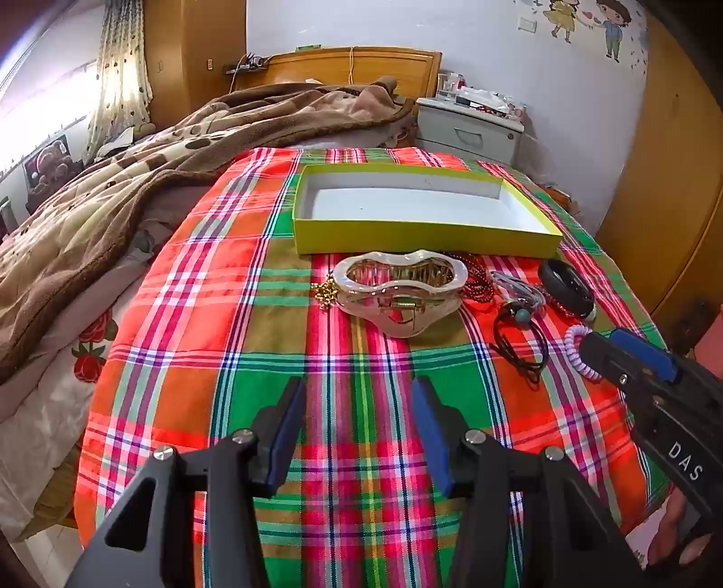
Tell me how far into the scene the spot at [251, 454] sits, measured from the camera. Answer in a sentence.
Measured from the camera, the spot at [251, 454] is 7.0 cm away.
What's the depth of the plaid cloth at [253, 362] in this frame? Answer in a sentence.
The distance between the lens and the plaid cloth at [253, 362] is 16.4 cm.
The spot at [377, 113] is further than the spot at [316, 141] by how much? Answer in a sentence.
Taking the spot at [316, 141] as the reference, the spot at [377, 113] is farther away by 18.0 cm.
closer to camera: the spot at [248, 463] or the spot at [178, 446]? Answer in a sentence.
Comparing how far the spot at [248, 463] and the spot at [178, 446] are from the camera, the nearer is the spot at [248, 463].
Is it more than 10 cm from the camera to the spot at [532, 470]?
no
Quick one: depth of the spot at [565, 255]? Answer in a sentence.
Looking through the camera, the spot at [565, 255] is about 27.4 cm away.
